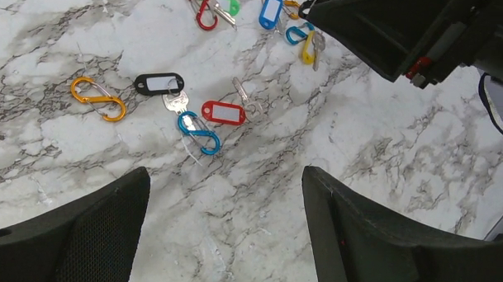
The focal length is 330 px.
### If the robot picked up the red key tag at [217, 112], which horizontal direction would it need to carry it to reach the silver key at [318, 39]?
right

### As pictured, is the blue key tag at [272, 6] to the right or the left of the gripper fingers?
right

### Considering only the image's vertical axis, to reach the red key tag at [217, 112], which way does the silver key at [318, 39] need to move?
down

